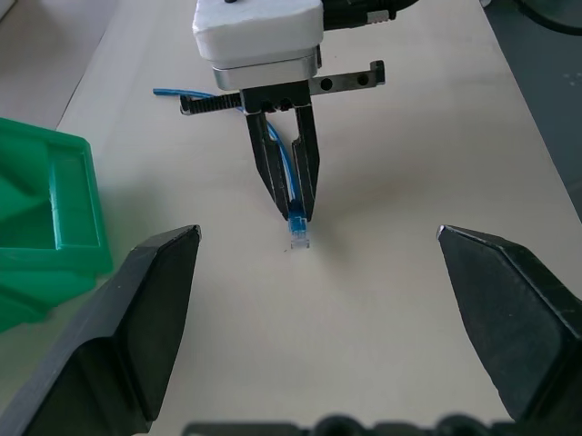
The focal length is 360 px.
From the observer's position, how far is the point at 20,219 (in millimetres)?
272

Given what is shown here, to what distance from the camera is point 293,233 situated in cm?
21.7

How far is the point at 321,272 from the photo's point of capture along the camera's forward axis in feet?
0.711

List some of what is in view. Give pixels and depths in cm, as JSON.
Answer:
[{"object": "plug", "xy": [299, 232], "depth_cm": 21.6}]

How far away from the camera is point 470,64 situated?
28.3cm

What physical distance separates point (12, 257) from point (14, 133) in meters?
0.101

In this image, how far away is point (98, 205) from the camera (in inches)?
9.27

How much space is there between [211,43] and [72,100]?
29.1cm

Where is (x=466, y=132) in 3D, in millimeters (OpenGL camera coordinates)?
(123, 62, -250)

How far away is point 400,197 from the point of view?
0.232 metres

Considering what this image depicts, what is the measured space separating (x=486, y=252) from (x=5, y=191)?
31.0 centimetres

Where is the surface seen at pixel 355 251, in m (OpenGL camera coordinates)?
(0.039, -0.020, -0.220)

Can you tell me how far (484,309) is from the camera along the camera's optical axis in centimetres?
8.1

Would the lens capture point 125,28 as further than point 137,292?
Yes

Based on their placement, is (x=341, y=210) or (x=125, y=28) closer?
(x=341, y=210)

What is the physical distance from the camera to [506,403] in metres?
0.073

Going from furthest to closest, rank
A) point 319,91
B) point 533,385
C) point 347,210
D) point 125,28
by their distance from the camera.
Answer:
point 125,28 > point 347,210 > point 319,91 > point 533,385

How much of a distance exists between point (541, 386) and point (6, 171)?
0.313m
